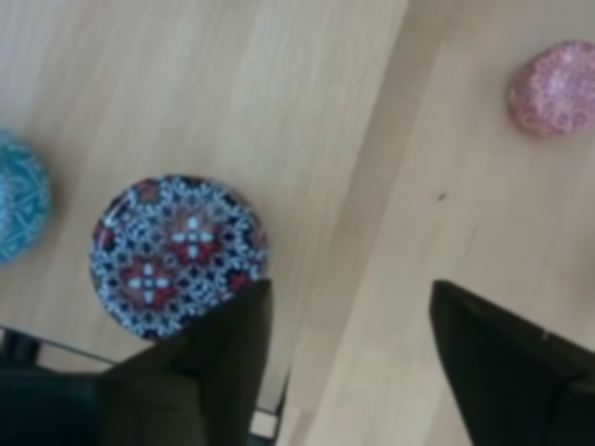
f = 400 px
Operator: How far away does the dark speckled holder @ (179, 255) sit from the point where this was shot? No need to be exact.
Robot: 14cm.
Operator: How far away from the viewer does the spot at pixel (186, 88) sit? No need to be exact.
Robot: 18cm.
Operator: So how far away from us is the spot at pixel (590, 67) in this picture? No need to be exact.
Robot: 27cm.
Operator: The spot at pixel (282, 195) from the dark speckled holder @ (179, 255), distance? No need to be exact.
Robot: 6cm.
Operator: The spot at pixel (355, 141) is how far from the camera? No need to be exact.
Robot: 18cm.
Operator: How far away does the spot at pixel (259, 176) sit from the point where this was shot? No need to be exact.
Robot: 18cm.
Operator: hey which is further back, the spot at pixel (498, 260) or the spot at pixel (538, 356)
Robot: The spot at pixel (498, 260).
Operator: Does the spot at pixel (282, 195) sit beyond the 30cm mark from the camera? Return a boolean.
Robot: False
